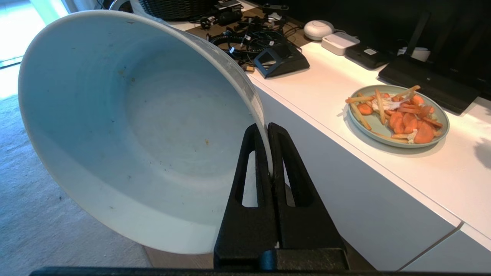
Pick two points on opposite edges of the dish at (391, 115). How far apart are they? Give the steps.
True span: about 20.4 cm
Edges: (348, 113), (448, 119)
Span in the image = sqrt((448 - 348)^2 + (119 - 113)^2) = 100 px
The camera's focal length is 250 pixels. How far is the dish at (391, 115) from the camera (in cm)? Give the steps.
Distance from the camera = focal length * true span / span in the image = 250 * 20.4 / 100 = 51.0 cm
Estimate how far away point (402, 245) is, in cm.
49.6
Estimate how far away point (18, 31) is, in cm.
177.1
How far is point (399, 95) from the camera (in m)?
0.573
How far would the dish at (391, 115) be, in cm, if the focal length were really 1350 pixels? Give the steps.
Distance from the camera = focal length * true span / span in the image = 1350 * 20.4 / 100 = 275.4 cm
